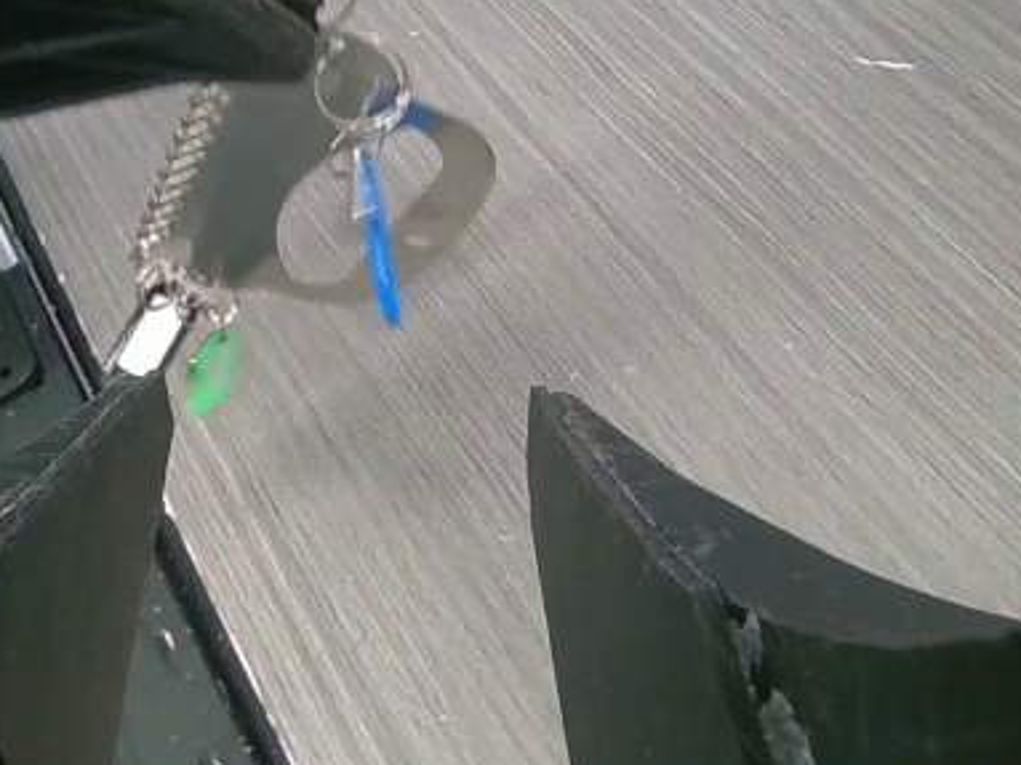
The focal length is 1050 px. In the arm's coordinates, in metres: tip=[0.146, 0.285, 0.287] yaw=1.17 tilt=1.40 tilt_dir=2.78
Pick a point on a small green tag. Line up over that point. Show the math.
Small green tag: at (217, 382)
Where the gripper would land: (532, 698)
Error right in the picture ≈ -0.126 m
Error up in the picture ≈ 0.133 m
Picture right, in the arm's axes = (cos(yaw), sin(yaw)) = (cos(1.17), sin(1.17)) = (0.390, 0.921)
Picture up, in the arm's axes = (-sin(yaw), cos(yaw)) = (-0.921, 0.390)
Move = error right * picture right + error up * picture up = -0.126 * (0.390, 0.921) + 0.133 * (-0.921, 0.390) = (-0.172, -0.064) m
Goal = tip + move = (0.146, 0.285) + (-0.172, -0.064) = (-0.026, 0.221) m
Length of the move = sqrt((-0.172)^2 + (-0.064)^2) = 0.184 m
Already lined up (within 0.02 m)? 0.184 >= 0.02, so no
